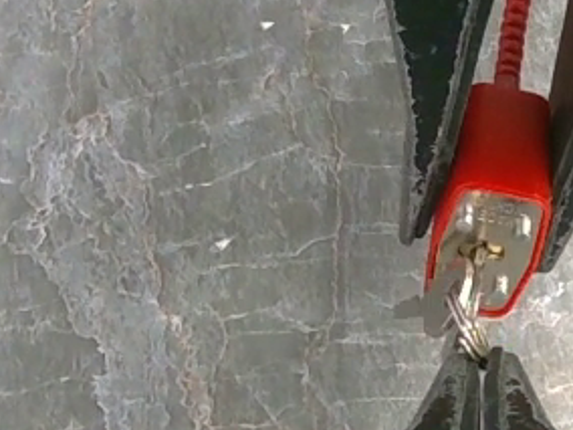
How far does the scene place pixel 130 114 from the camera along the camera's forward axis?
27.5 centimetres

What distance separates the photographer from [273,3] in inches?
11.20

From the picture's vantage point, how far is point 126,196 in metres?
0.265

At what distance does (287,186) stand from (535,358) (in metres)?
0.087

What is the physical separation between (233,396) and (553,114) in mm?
126

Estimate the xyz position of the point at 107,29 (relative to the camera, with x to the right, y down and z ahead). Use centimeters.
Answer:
(-5.1, -5.6, 28.6)

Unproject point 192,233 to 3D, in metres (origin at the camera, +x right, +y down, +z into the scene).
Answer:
(-0.025, 0.005, 0.259)

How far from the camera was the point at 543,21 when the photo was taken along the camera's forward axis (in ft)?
0.894

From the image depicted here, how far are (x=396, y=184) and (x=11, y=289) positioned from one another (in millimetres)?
109

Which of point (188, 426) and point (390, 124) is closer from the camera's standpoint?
point (188, 426)

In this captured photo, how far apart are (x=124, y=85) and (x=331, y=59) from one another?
6.1 centimetres

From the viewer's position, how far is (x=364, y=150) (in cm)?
26.3

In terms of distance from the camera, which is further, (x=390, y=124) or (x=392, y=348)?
(x=390, y=124)

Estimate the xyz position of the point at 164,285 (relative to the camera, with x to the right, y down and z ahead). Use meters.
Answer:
(-0.032, 0.020, 0.254)

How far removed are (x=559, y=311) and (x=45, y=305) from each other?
14.1cm

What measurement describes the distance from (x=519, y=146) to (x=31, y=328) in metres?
0.155

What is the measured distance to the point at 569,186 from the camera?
0.145 m

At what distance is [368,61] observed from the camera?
27.4cm

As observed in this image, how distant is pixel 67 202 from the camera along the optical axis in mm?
266

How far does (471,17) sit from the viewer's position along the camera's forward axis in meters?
0.120
